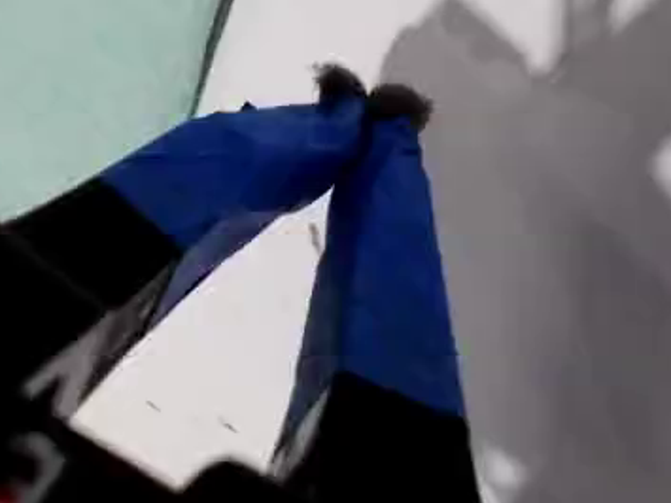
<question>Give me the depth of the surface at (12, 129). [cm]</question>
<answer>30.2cm</answer>
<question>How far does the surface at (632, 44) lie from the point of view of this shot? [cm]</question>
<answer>15.2cm</answer>
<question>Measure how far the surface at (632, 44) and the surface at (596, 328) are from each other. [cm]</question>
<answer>5.1cm</answer>
